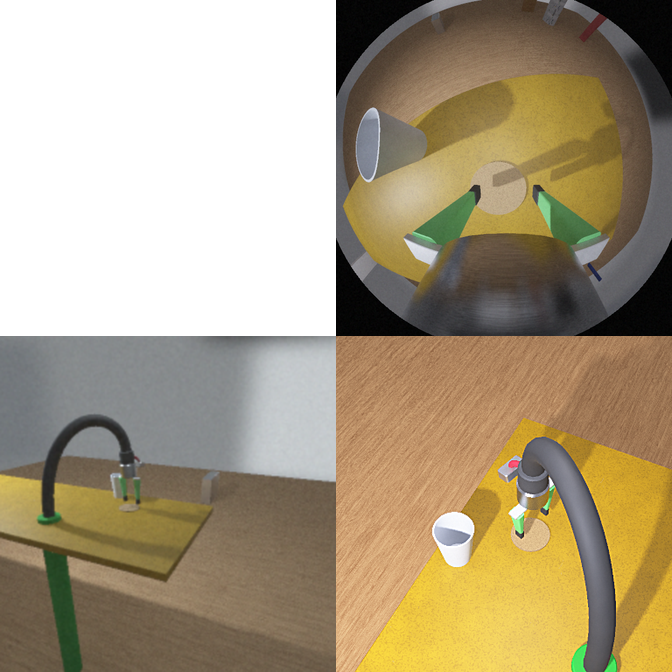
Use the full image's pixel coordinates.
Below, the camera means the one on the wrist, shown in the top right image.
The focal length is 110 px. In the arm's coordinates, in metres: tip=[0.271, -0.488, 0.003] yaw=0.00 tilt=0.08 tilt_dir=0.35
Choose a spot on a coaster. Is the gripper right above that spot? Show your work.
Coaster: pixel (500, 188)
Going straight down, the gripper lands at: (505, 186)
Error right in the picture ≈ -0.009 m
Error up in the picture ≈ -0.002 m
Picture right, in the arm's axes = (cos(yaw), sin(yaw)) = (cos(0.00), sin(0.00)) = (1.000, 0.000)
Picture up, in the arm's axes = (-sin(yaw), cos(yaw)) = (0.000, 1.000)
Move = error right × picture right + error up × picture up = -0.009 × (1.000, 0.000) + (-0.002) × (0.000, 1.000) = (-0.009, -0.002) m
New position = tip + move = (0.271, -0.488) + (-0.009, -0.002) = (0.262, -0.490) m
Distance to move = √((-0.009)² + (-0.002)²) = 0.009 m
Lined up (within 0.02 m)? 0.009 < 0.02, so yes
